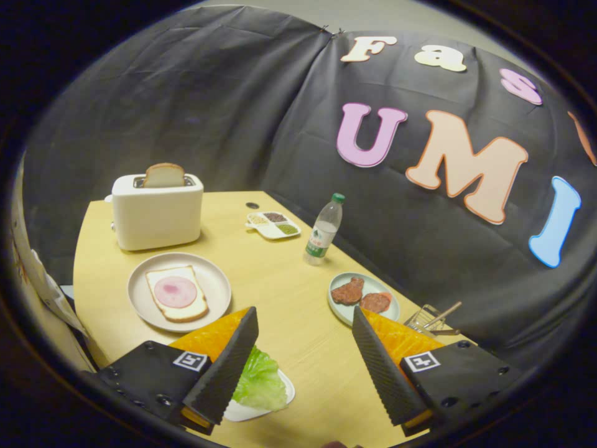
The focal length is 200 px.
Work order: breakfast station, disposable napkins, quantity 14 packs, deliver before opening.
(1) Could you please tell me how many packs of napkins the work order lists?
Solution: The work order lists 14 packs of napkins.
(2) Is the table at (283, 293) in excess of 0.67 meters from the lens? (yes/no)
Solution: No.
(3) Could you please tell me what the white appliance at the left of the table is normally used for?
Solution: Toasting bread
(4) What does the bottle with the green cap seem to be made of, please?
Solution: Clear plastic
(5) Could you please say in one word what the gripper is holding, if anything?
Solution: Nothing
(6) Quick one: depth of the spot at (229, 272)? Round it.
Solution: 0.45 meters.
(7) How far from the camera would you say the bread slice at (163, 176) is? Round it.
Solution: 0.36 meters.
